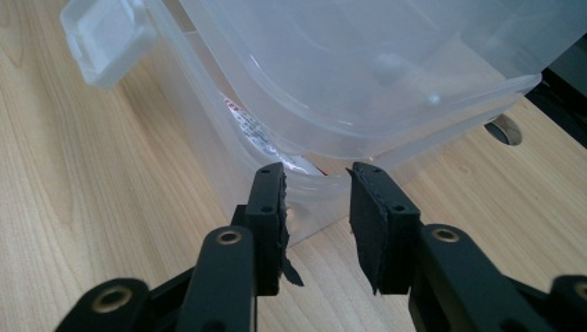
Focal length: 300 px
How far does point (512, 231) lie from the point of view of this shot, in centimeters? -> 25.5 centimeters
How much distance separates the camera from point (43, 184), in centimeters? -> 18.7 centimeters
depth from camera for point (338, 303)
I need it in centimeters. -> 19.1 centimeters
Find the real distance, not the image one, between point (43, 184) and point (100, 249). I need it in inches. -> 2.3 inches
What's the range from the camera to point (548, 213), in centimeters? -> 27.6 centimeters
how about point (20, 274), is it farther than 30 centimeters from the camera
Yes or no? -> no
